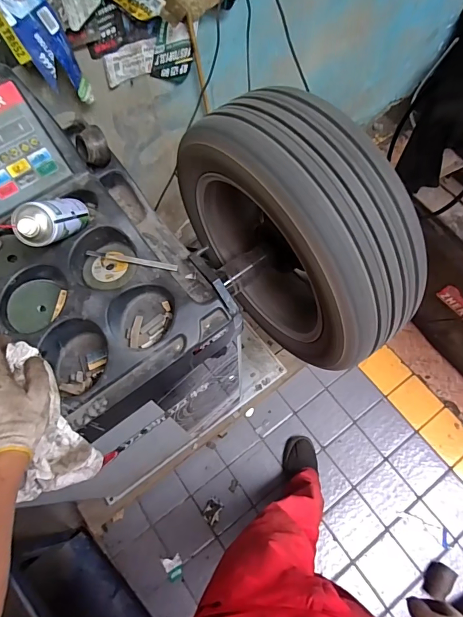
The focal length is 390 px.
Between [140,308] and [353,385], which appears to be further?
[353,385]

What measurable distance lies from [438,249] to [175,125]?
36.55 inches

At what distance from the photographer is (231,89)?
4.073 feet

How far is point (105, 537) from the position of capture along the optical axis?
4.245 feet

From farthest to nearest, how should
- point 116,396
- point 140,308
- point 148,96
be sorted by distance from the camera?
point 148,96, point 140,308, point 116,396

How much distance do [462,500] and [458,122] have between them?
1.173m

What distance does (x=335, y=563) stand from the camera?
4.100 feet

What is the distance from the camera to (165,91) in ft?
3.721

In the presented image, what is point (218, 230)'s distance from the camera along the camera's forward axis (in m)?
1.044

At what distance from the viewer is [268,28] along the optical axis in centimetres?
111.7

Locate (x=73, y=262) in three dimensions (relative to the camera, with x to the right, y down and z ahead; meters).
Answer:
(-0.272, -0.080, 0.674)

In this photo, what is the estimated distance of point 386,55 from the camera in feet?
5.665

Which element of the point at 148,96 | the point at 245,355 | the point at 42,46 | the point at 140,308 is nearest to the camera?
the point at 140,308

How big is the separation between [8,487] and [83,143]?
0.602 m

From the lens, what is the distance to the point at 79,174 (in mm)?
744

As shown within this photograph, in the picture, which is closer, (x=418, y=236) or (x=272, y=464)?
(x=418, y=236)

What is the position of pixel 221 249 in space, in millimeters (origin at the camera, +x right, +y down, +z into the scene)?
(-28, -163, 1083)

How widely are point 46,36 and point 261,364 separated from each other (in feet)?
3.524

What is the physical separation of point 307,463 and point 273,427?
6.84 inches

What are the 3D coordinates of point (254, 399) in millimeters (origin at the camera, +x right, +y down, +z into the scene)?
(85, 334, 1428)

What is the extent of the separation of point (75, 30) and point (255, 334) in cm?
101.2

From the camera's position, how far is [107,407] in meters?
0.614

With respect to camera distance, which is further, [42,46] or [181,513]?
[181,513]
